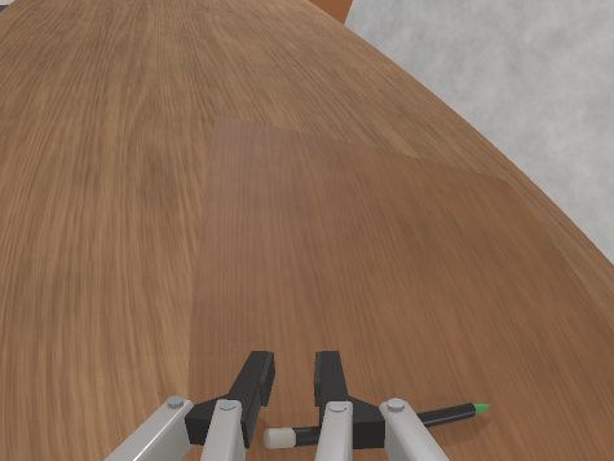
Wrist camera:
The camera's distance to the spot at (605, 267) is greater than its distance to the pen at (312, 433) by 7 in.
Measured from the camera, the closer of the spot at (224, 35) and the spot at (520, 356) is the spot at (520, 356).
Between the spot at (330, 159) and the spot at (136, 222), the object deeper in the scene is the spot at (330, 159).
